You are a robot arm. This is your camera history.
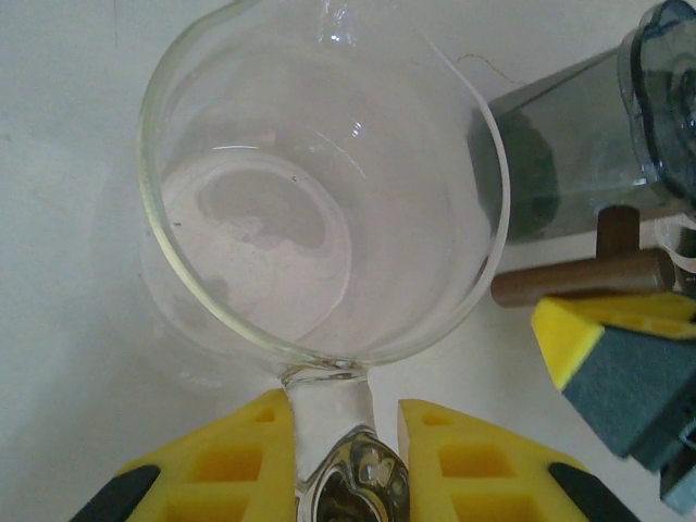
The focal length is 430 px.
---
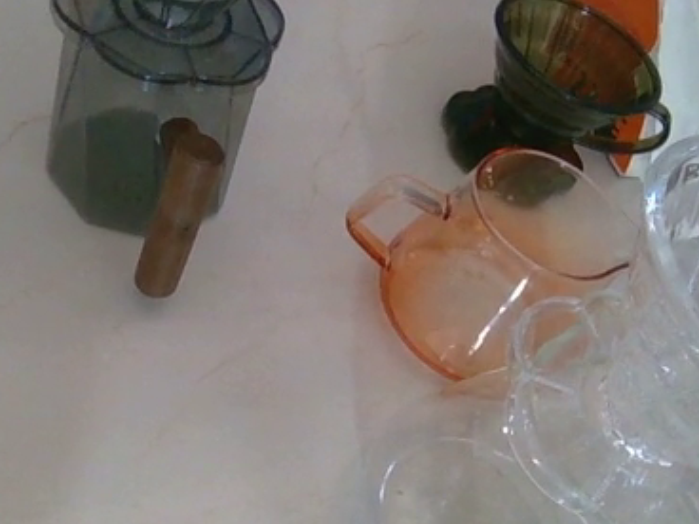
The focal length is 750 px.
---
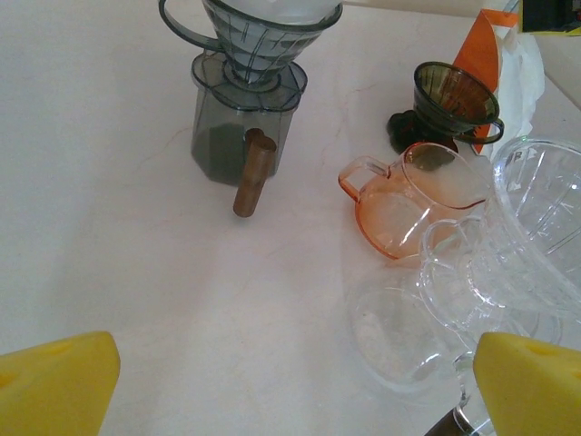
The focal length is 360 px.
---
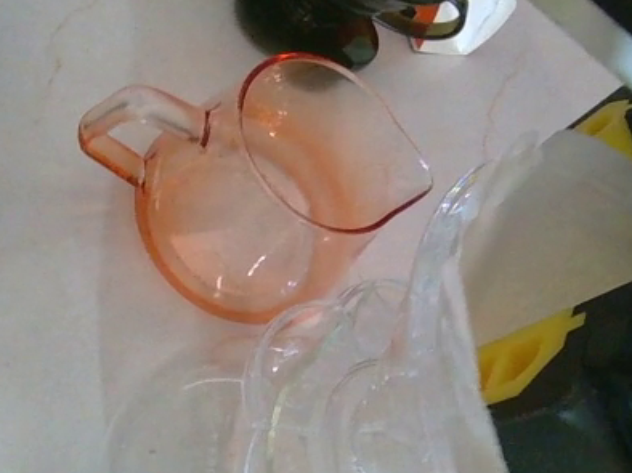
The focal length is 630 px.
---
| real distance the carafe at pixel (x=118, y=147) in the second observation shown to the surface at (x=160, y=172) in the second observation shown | 0.9 inches |
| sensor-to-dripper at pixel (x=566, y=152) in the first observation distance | 8.2 inches |
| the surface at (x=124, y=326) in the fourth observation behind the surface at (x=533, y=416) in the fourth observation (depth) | 6.2 inches |
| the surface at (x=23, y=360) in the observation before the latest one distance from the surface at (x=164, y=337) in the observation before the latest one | 7.8 inches |
